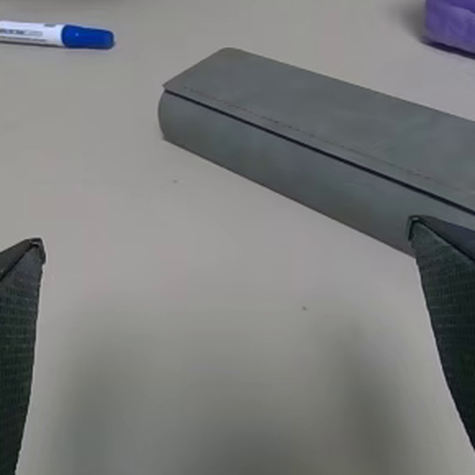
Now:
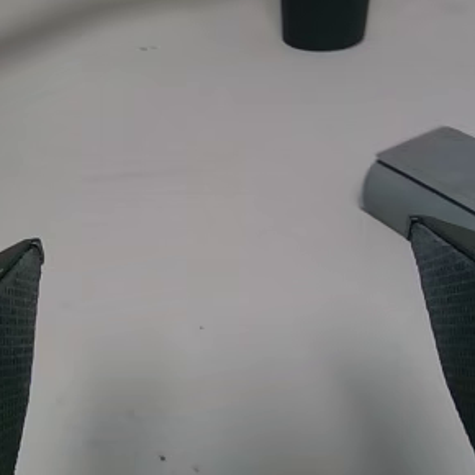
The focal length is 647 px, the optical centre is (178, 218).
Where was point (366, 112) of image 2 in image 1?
[167, 47]
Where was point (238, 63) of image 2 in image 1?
[44, 18]
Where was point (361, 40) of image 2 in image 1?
out of view
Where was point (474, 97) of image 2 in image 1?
[265, 16]
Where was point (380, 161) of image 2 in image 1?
[168, 90]
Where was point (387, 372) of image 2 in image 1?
[192, 284]
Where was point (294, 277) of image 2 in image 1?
[105, 216]
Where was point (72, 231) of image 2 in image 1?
out of view
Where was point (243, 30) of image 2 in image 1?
out of view
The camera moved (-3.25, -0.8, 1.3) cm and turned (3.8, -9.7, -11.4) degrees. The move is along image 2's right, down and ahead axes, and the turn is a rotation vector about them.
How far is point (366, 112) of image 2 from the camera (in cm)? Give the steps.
Match in image 1: (167, 47)
Lens distortion: small
Corrected for the turn = (167, 47) rotated by (-3.8, 9.7, 11.4) degrees = (306, 102)
Disparity in x = 306 - 366 = -60 px
Pixels from centre = 306 - 178 = 128 px
Depth = (focal length * move right - pixels from centre * move ahead) / disparity = (647 * (-3.25) - 128 * 1.3) / (-60) = (-2102.75 - 166.4) / (-60) = -2269.15 / (-60) = 37.8 cm
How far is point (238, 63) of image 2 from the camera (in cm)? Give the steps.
Match in image 1: (44, 18)
Lens distortion: small
Corrected for the turn = (44, 18) rotated by (-3.8, 9.7, 11.4) degrees = (192, 56)
Disparity in x = 192 - 238 = -46 px
Pixels from centre = 192 - 178 = 14 px
Depth = (focal length * move right - pixels from centre * move ahead) / disparity = (647 * (-3.25) - 14 * 1.3) / (-46) = (-2102.75 - 18.2) / (-46) = -2120.95 / (-46) = 46.1 cm
